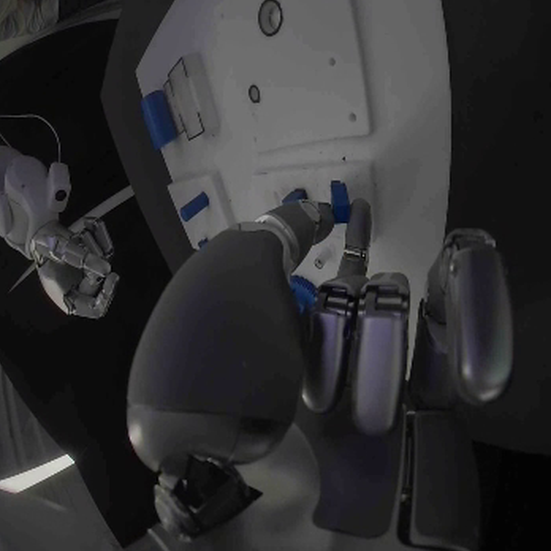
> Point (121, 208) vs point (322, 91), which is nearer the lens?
point (322, 91)
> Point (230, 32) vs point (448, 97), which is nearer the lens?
point (448, 97)
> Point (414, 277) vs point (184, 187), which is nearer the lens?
point (414, 277)
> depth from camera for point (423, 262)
0.139 m
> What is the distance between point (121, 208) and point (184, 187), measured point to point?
1.248 m
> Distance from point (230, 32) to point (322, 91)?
0.091 m
